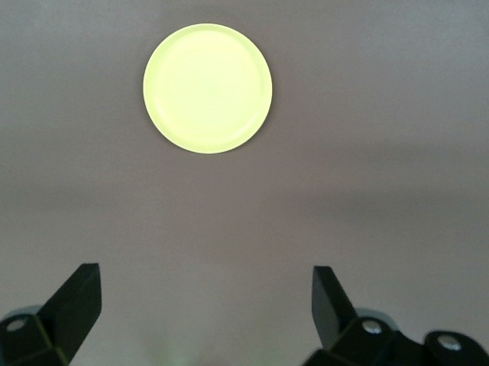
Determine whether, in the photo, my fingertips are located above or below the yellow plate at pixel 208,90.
below
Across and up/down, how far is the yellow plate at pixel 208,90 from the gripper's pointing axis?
left: 0.024m, up: 0.094m
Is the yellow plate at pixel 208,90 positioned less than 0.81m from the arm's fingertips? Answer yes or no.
yes
